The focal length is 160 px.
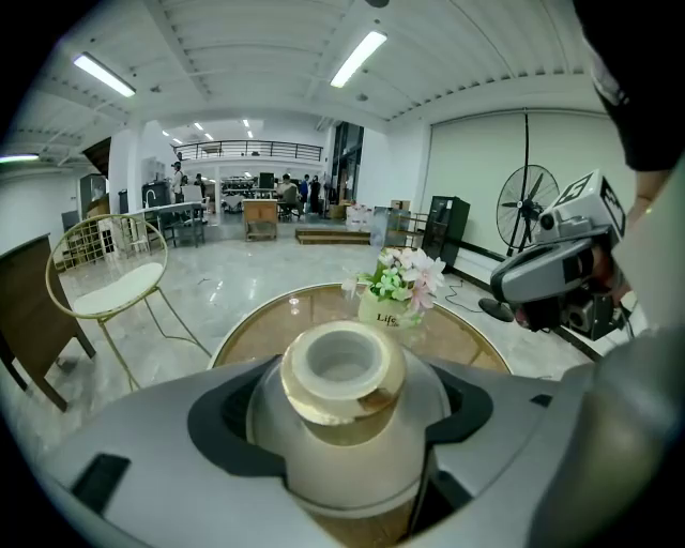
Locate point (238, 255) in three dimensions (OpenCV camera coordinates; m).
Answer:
(-1.495, -0.276, 2.039)

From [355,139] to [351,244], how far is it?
464.0cm

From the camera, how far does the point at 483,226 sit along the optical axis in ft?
6.142

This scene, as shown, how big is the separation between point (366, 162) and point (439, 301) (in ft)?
14.105

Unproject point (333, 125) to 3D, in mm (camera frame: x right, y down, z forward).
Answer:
(-487, -6776, 5792)

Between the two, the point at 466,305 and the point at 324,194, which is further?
the point at 324,194

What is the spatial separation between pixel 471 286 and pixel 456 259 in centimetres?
48.1

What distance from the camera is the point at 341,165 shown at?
5.957 meters

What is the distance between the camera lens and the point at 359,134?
15.244 ft

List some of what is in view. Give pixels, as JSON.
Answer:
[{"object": "standing fan", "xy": [527, 210]}]

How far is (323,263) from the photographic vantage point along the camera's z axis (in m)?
2.056

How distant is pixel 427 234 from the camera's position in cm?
217.1

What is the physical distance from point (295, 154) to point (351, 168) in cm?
360.3

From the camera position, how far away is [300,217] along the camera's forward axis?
4.130m

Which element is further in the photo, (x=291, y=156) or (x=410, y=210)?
(x=291, y=156)

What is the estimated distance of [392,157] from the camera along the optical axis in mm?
3094

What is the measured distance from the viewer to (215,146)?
5.454 meters

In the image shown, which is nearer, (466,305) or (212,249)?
(466,305)
